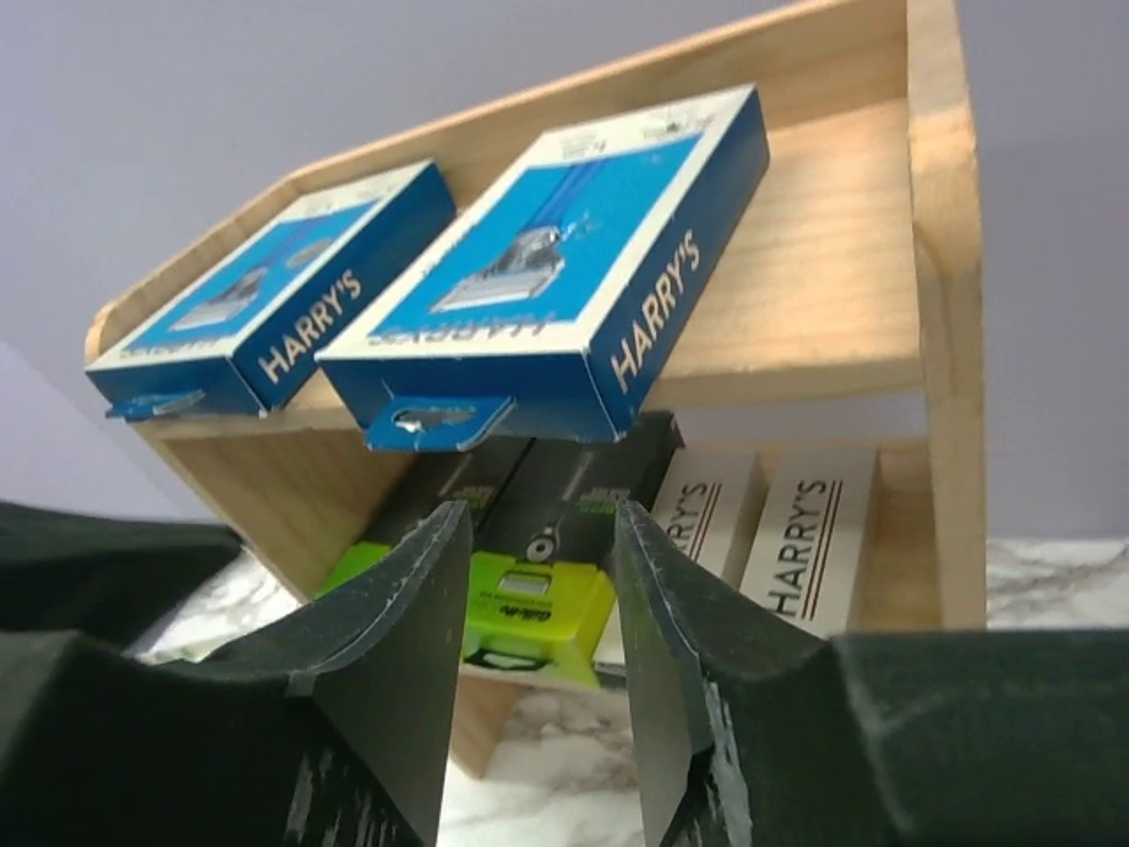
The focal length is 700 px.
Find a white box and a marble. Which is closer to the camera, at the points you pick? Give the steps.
White box: at (814, 537), depth ≈ 37.5 cm
Marble: at (558, 786), depth ≈ 58.2 cm
Depths: 37.5 < 58.2
Closer: white box
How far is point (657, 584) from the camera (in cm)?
9.6
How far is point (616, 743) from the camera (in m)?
0.592
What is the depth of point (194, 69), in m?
0.539
